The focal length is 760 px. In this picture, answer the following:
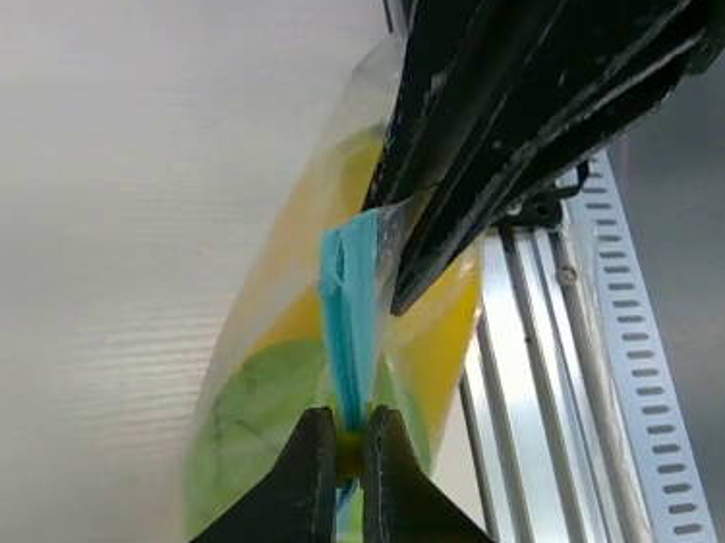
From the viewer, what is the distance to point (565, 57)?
12.2 cm

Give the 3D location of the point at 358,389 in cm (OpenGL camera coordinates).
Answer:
(-0.1, -2.2, -13.8)

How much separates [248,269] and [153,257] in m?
0.05

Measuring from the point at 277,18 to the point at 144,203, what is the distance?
0.503ft

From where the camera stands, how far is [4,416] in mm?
332

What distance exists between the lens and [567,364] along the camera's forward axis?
42.5 cm

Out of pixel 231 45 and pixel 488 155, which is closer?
pixel 488 155

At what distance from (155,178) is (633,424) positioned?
0.29 meters

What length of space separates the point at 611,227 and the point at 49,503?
35.5cm

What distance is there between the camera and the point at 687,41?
14.4 cm

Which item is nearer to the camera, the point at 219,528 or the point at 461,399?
the point at 219,528

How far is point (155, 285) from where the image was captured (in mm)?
378

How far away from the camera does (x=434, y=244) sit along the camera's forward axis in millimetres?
145

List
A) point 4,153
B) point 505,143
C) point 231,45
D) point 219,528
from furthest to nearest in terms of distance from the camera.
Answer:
point 231,45
point 4,153
point 505,143
point 219,528

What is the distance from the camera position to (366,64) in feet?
1.53

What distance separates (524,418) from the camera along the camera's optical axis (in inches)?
15.95

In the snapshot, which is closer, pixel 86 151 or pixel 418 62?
pixel 418 62

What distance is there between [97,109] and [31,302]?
0.12 meters

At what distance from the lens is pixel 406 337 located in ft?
0.57

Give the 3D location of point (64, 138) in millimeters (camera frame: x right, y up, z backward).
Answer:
(-156, 69, -397)

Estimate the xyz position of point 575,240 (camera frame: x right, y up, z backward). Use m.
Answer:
(0.125, 0.018, -0.450)

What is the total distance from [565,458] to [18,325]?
0.939 ft

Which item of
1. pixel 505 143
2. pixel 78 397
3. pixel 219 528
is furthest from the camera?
pixel 78 397
